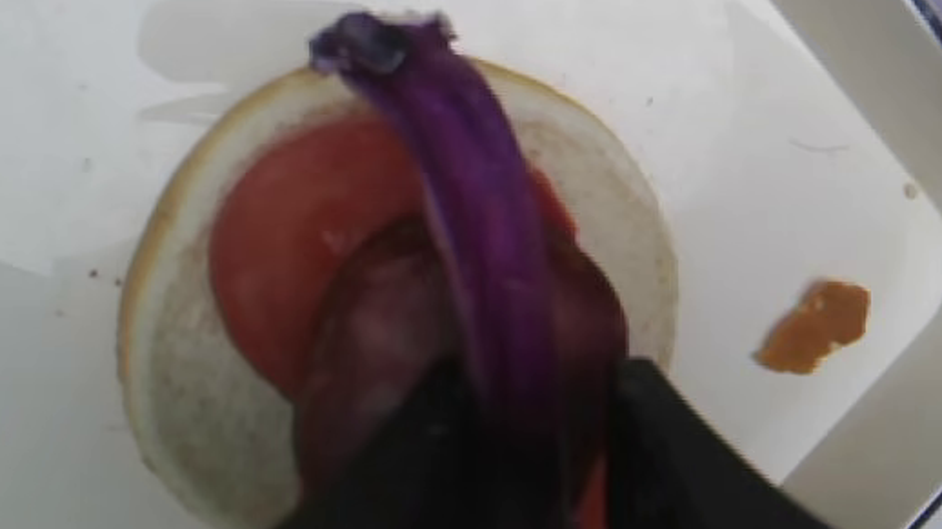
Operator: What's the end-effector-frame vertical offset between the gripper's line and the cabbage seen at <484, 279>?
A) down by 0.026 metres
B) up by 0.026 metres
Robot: B
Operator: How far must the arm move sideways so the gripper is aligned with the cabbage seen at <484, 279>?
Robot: left by 0.007 metres
